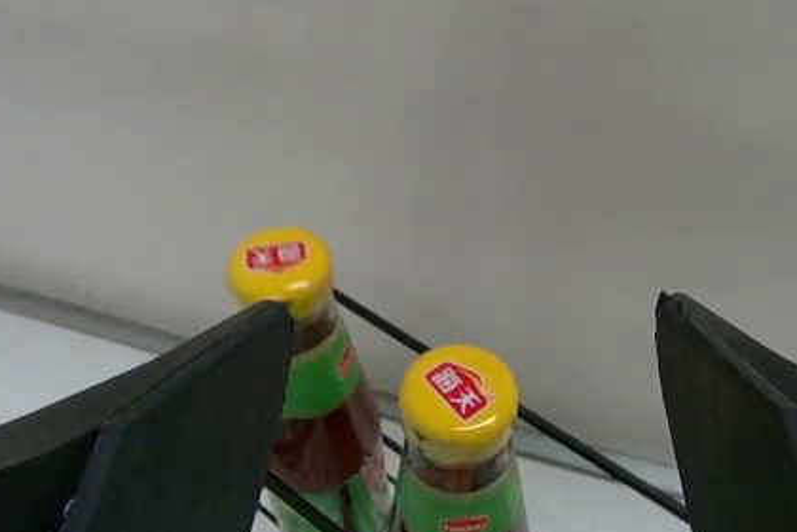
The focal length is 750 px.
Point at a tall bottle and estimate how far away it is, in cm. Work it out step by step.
Location: (460, 529)
Edge pixels: (397, 492), (522, 502)
Span in pixels = √((522 - 397)² + (502 - 492)²) = 125 px
Real span ≈ 3.9 cm
Depth = focal length × real span / span in pixels = 750 × 3.9 / 125 = 23.4 cm
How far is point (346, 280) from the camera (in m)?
0.520
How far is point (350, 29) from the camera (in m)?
0.385
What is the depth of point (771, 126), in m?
0.357
